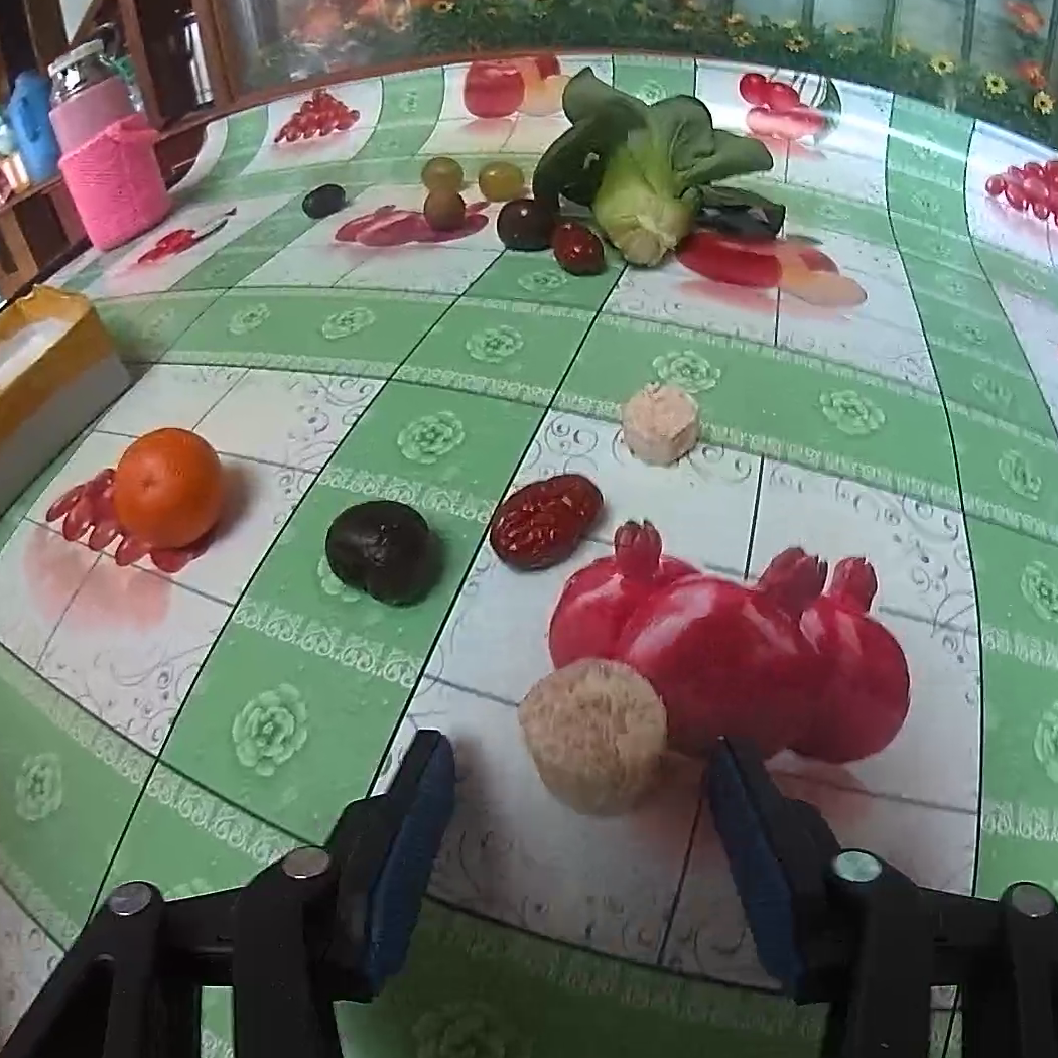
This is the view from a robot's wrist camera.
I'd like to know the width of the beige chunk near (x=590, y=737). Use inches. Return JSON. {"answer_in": 1.1}
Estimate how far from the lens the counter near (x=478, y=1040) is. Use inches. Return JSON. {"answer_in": 3.7}
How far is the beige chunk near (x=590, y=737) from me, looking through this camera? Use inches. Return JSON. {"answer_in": 4.5}
